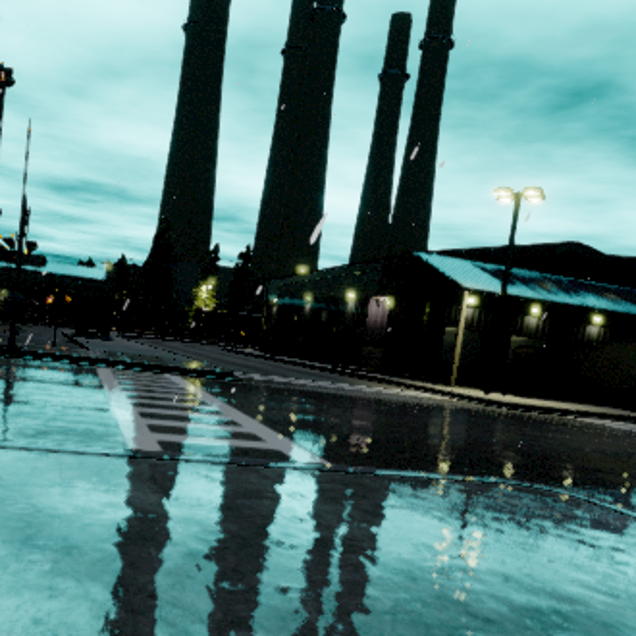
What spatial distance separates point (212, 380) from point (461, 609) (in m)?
18.2

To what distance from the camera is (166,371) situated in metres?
21.4

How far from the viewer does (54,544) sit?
10.9 ft

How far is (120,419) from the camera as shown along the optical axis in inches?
389

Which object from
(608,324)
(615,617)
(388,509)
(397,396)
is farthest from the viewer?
(608,324)

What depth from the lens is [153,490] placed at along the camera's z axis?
4.85 metres

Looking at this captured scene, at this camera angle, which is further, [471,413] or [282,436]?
[471,413]

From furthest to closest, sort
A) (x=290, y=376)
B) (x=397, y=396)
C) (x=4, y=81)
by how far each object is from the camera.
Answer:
(x=290, y=376) → (x=397, y=396) → (x=4, y=81)

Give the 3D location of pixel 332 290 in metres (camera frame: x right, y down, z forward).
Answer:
(0.86, -2.01, 52.25)

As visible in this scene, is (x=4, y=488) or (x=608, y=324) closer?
(x=4, y=488)

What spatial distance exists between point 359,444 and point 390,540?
6.46 m

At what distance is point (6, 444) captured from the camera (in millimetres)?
5569

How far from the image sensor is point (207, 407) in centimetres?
1316

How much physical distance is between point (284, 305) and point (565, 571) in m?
58.3

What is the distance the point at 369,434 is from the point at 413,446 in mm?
1069

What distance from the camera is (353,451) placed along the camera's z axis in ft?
32.9

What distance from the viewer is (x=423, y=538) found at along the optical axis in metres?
4.73

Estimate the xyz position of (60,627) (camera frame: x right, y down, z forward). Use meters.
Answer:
(-1.11, 1.35, 2.41)

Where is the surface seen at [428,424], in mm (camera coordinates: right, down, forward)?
(2702, 2793, 16026)

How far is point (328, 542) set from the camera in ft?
13.9

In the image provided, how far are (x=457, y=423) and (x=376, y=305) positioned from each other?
26711 millimetres

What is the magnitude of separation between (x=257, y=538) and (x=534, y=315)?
43.0 m

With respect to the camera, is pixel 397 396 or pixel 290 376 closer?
pixel 397 396
